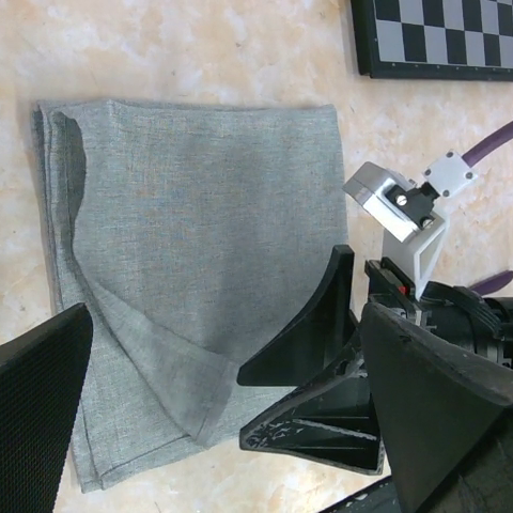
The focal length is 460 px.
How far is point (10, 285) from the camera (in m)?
0.269
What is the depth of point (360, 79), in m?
0.427
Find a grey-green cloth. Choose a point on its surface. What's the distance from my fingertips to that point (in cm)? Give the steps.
Where the fingertips would meet: pixel (226, 316), depth ≈ 14.9 cm
Grey-green cloth: pixel (191, 195), depth ≈ 33.2 cm
Forward = object depth - fingertip depth = 33.2 - 14.9 = 18.3 cm
Right of the fingertips ≈ -2.5 cm
Down from the fingertips ≈ -6.3 cm
Distance = √(forward² + right² + down²) = √(18.3² + (-2.5)² + (-6.3)²) = 19.5 cm
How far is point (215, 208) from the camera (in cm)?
34.3
